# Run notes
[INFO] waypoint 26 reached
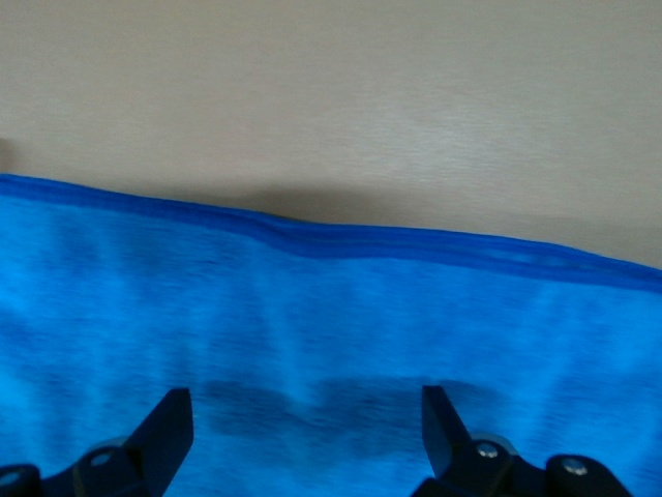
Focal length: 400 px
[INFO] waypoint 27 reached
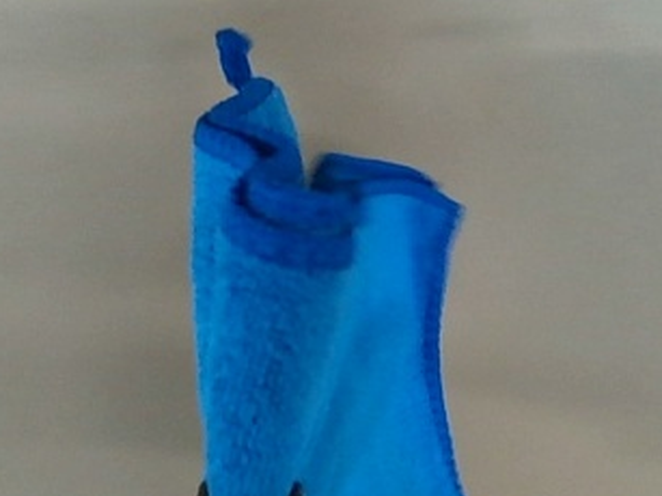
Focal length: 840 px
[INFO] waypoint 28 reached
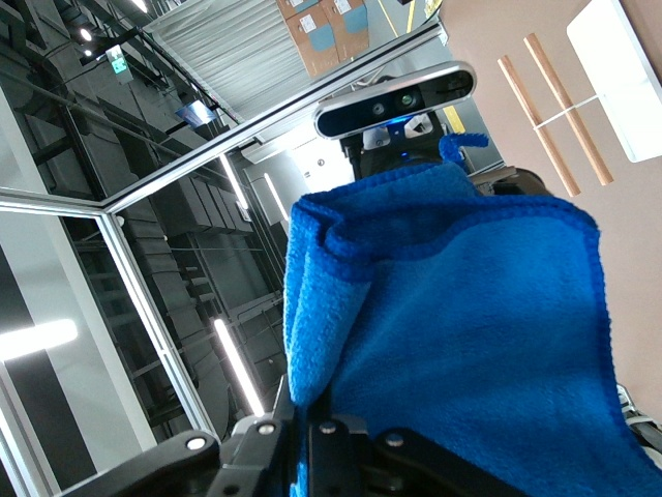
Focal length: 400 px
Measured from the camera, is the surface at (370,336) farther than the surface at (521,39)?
No.
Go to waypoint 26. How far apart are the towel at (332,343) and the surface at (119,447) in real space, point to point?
About 7.3 centimetres.
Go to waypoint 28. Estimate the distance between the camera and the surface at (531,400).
About 15.1 centimetres.
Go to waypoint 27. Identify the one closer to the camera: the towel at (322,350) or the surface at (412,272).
The towel at (322,350).
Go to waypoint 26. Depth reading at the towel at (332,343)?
About 14.7 centimetres.
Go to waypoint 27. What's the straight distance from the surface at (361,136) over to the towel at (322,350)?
About 19.9 centimetres.
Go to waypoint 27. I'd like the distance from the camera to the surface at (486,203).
About 33.4 centimetres.
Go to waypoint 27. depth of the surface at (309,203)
About 16.6 centimetres.
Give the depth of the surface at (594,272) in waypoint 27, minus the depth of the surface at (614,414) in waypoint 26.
19.0 centimetres.
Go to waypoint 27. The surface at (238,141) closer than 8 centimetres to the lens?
No.
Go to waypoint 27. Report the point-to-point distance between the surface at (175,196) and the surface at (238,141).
About 18.4 centimetres.
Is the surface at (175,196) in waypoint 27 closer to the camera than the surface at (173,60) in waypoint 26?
No.
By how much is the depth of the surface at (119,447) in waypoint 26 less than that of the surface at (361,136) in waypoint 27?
22.6 centimetres.
